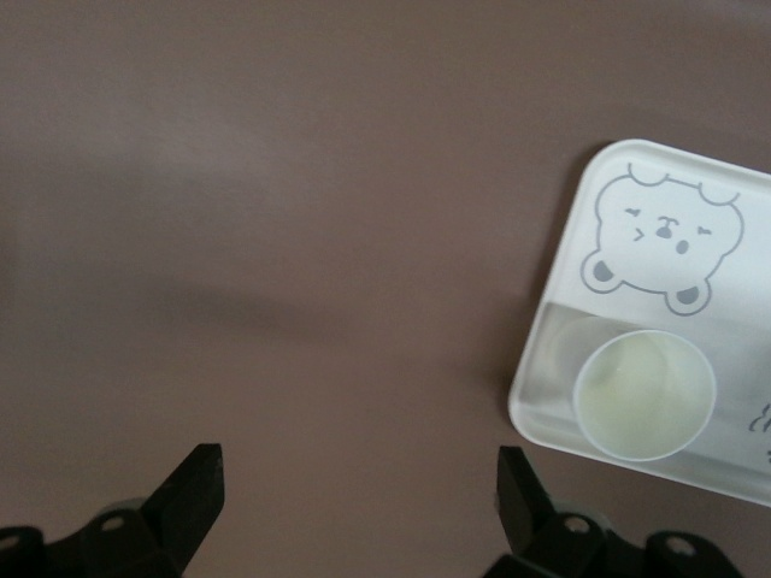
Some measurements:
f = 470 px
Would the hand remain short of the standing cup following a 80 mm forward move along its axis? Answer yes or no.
Yes
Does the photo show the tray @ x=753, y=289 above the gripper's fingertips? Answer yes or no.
Yes
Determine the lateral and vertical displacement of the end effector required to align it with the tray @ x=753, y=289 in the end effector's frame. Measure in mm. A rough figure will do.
266 right, 51 up
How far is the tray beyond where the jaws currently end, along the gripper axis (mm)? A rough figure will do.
166
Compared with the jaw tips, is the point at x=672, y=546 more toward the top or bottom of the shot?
Bottom
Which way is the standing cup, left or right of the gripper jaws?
right
